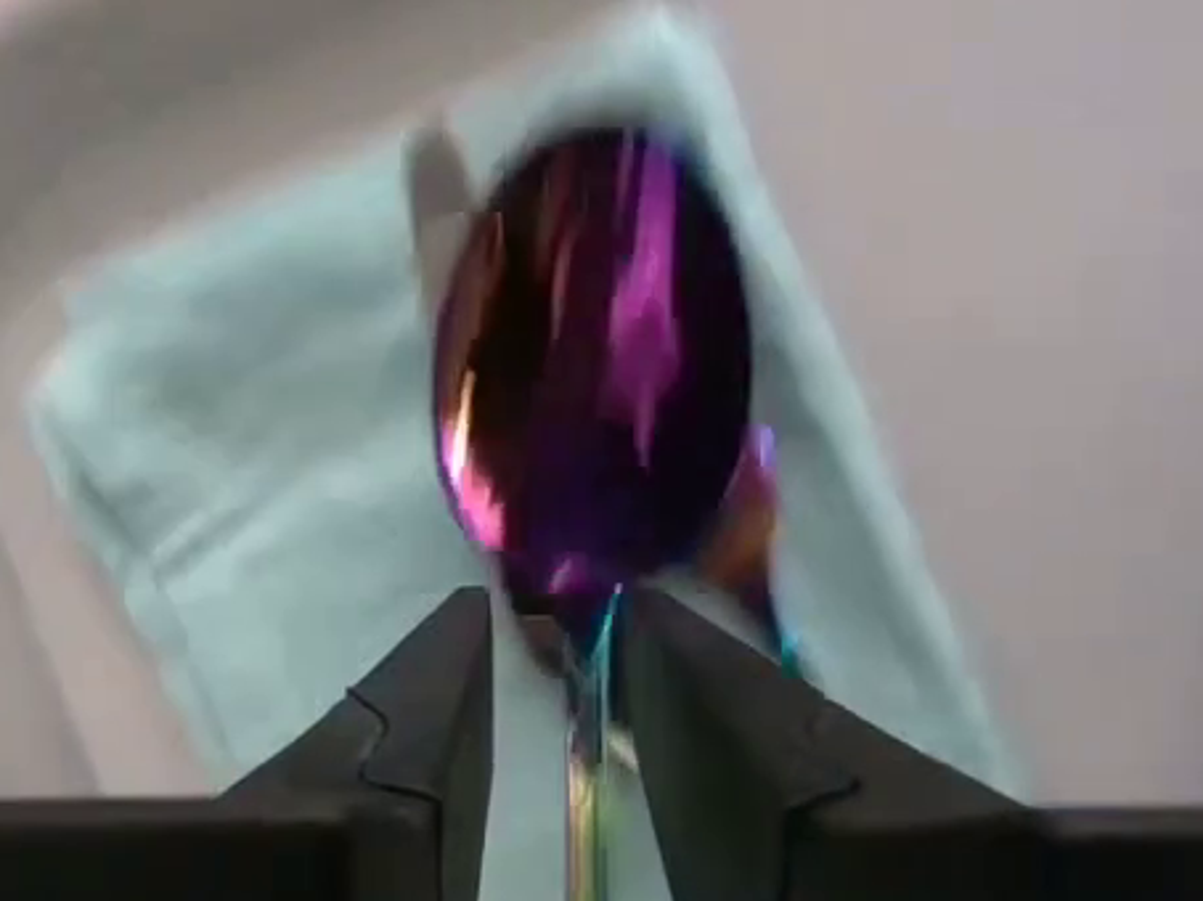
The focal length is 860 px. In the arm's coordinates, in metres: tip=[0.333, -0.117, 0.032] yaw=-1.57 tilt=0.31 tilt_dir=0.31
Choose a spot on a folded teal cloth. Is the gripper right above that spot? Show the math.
Folded teal cloth: pixel (274, 478)
Spot straight below the gripper: (572, 609)
Error right in the image ≈ -0.049 m
Error up in the image ≈ 0.019 m
Image right, in the arm's axes = (cos(yaw), sin(yaw)) = (cos(-1.57), sin(-1.57)) = (0.001, -1.000)
Image up, in the arm's axes = (-sin(yaw), cos(yaw)) = (1.000, 0.001)
Move = error right · image right + error up · image up = -0.049 · (0.001, -1.000) + 0.019 · (1.000, 0.001) = (0.019, 0.049) m
Goal = tip + move = (0.333, -0.117) + (0.019, 0.049) = (0.352, -0.068) m
Distance to move = √(0.019² + 0.049²) = 0.053 m
Lined up (within 0.02 m)? 0.053 ≥ 0.02, so no
